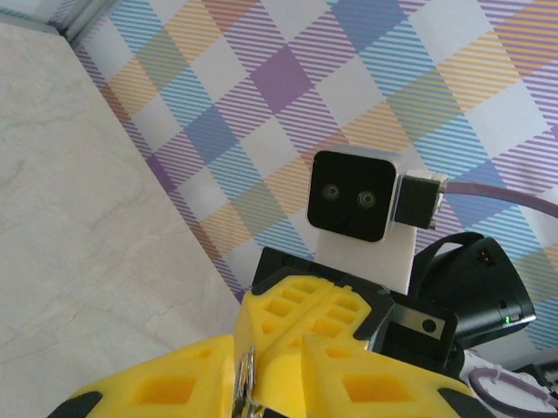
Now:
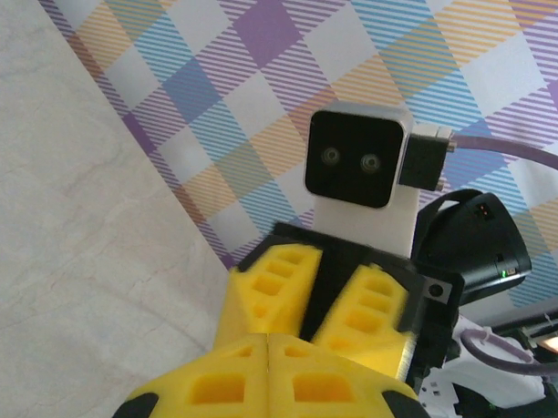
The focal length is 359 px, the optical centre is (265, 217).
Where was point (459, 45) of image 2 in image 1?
[462, 92]
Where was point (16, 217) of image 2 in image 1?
[46, 250]
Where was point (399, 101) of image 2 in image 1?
[408, 144]
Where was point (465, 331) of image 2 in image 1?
[474, 370]
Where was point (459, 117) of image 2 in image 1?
[466, 158]
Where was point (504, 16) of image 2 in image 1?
[504, 66]
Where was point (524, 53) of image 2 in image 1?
[526, 99]
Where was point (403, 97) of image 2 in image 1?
[410, 140]
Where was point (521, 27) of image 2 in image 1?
[520, 76]
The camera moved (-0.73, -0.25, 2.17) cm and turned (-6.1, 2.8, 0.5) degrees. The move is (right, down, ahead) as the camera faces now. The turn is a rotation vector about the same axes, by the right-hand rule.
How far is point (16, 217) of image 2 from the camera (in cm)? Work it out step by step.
In image 1: (46, 250)
Lens distortion: small
Without the rotation = (46, 250) rotated by (6.1, -2.8, -0.5) degrees = (22, 214)
Disparity in x = 22 - 16 = 6 px, too small to triangulate
Depth: about 41.0 cm
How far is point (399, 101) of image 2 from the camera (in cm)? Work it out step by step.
In image 1: (408, 144)
Lens distortion: small
Without the rotation = (408, 144) rotated by (6.1, -2.8, -0.5) degrees = (391, 104)
Disparity in x = 391 - 399 = -8 px, too small to triangulate
Depth: about 58.1 cm
